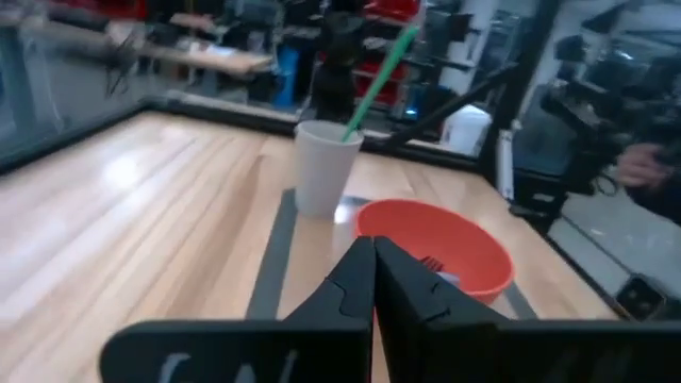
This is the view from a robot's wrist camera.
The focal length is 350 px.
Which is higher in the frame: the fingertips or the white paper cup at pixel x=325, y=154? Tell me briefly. In the frame, the white paper cup at pixel x=325, y=154 appears higher than the fingertips.
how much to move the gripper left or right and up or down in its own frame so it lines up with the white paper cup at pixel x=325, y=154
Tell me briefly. Move the gripper 3.3 cm left and 3.9 cm down.
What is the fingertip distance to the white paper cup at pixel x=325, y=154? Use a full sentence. The gap from the gripper tips to the white paper cup at pixel x=325, y=154 is around 30.8 cm.
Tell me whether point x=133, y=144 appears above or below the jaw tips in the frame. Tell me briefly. Point x=133, y=144 appears above the jaw tips in the frame.
